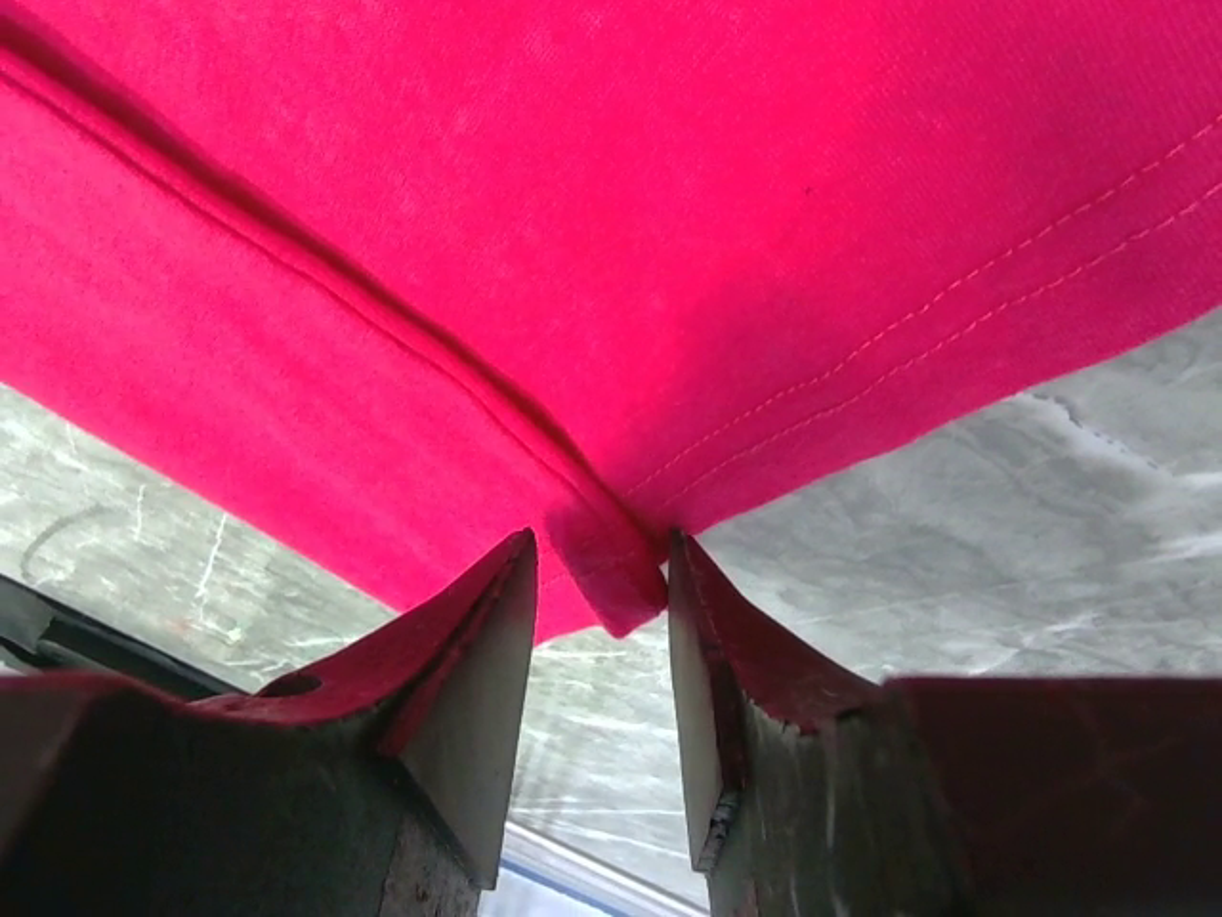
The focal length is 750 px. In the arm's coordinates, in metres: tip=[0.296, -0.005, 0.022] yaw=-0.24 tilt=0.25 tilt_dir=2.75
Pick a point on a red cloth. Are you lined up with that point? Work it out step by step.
Red cloth: pixel (417, 277)
Spot straight below the gripper: (603, 535)
Gap right in the picture ≈ -0.030 m
Gap up in the picture ≈ 0.054 m
Picture right, in the arm's axes = (cos(yaw), sin(yaw)) = (cos(-0.24), sin(-0.24)) = (0.971, -0.238)
Picture up, in the arm's axes = (-sin(yaw), cos(yaw)) = (0.238, 0.971)
Move = gap right × picture right + gap up × picture up = -0.030 × (0.971, -0.238) + 0.054 × (0.238, 0.971) = (-0.016, 0.060) m
Target = tip + move = (0.296, -0.005) + (-0.016, 0.060) = (0.280, 0.055) m
Length of the move = √((-0.016)² + 0.060²) = 0.062 m
Lined up (within 0.02 m)? 0.062 ≥ 0.02, so no
